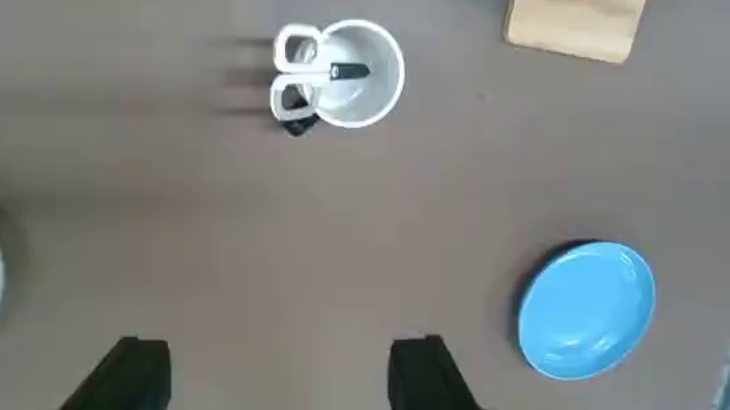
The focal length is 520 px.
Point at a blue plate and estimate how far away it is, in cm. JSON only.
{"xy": [588, 306], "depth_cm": 68.2}
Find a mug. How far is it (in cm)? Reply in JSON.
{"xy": [355, 100], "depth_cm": 53.5}
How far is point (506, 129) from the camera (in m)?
0.601
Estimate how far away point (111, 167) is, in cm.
53.0
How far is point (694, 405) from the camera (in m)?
0.779
